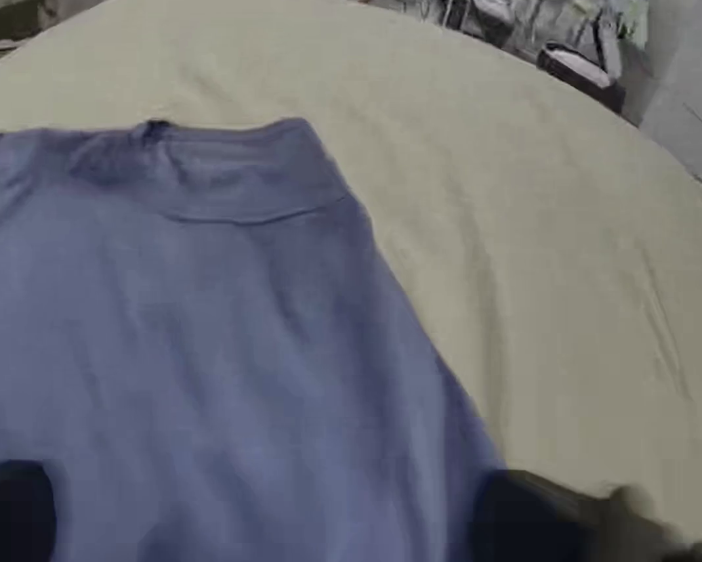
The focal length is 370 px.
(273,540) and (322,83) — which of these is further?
(322,83)

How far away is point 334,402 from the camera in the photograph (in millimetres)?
159

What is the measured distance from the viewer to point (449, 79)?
459mm

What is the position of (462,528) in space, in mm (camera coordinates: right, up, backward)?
(52, -102, -134)

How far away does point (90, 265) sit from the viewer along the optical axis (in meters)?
0.160

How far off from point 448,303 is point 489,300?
3.2 centimetres

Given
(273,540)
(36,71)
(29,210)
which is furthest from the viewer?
(36,71)

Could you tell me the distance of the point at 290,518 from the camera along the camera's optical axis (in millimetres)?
125

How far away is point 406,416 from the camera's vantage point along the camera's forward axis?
162mm

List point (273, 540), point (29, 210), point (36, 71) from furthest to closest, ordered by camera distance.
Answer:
point (36, 71)
point (29, 210)
point (273, 540)

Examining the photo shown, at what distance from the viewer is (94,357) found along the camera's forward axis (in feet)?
0.451

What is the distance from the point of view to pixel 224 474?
0.126m

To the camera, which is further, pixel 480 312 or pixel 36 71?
pixel 36 71

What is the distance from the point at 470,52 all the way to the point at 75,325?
2.432 ft

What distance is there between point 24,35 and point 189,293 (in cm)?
182.9

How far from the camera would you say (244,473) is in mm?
129

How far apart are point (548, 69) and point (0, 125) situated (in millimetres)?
3095

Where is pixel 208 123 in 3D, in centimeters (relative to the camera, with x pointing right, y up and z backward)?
(-10.7, 12.7, -26.4)

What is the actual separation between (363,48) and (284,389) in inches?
18.76

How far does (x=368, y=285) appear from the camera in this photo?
0.644 ft

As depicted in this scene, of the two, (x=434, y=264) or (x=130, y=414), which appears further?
(x=434, y=264)

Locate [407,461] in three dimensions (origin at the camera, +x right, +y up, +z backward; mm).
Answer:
(27, -75, -146)

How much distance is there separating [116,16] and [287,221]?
0.565 metres
